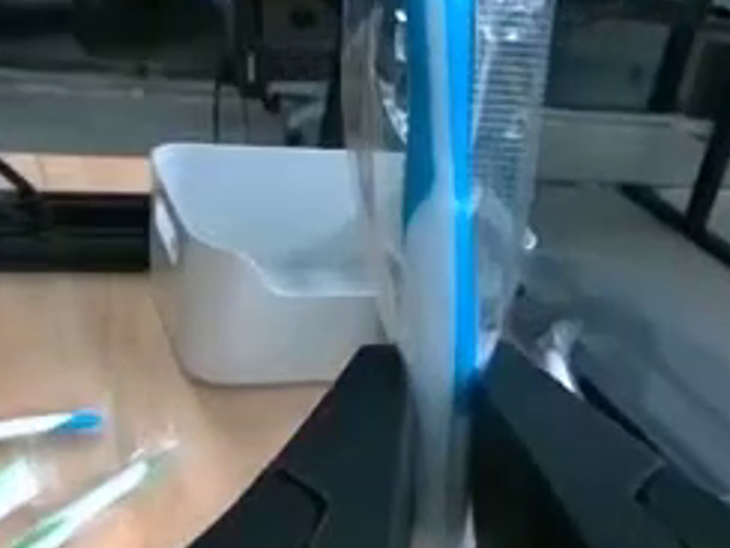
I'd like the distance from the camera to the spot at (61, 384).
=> 469 millimeters
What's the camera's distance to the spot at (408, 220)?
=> 89 millimeters
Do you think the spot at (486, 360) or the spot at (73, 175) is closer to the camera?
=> the spot at (486, 360)
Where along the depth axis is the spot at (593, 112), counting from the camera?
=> 4342 millimeters
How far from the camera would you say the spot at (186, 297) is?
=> 486 millimeters
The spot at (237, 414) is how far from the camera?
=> 478 millimeters
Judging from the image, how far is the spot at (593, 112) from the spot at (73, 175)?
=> 3919 millimeters
